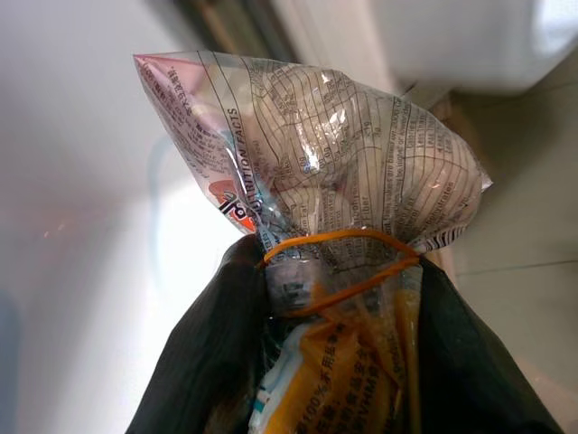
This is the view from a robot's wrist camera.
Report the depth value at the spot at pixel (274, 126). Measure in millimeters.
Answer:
72 millimeters
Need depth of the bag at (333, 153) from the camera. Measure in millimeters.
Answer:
72 millimeters
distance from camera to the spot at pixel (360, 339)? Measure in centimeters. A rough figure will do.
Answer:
6 centimeters
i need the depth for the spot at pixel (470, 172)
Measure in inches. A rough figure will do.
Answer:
3 inches
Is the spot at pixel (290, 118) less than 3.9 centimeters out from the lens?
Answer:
nope
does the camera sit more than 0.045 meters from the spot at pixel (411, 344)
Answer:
yep
